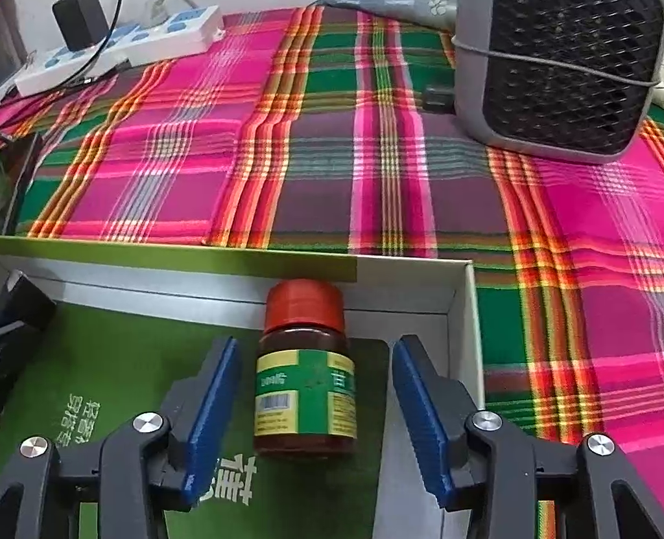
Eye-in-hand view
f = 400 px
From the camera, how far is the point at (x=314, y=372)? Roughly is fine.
0.11 metres.

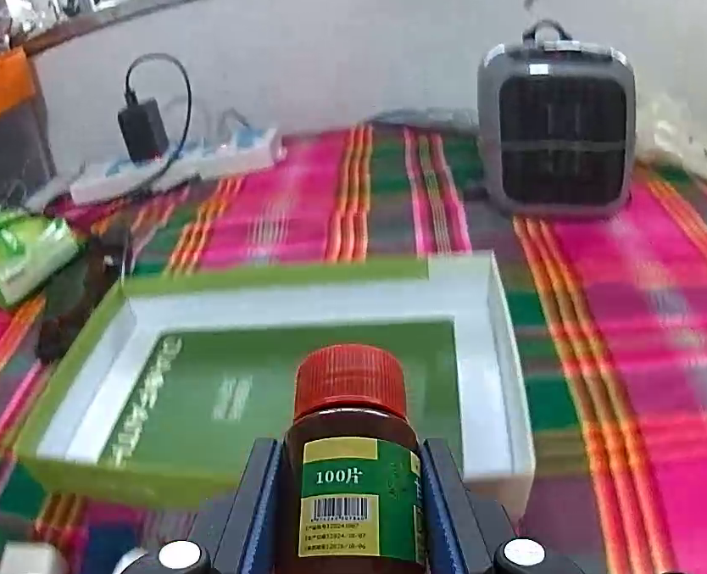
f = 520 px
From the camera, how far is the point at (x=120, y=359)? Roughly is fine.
0.30 metres.

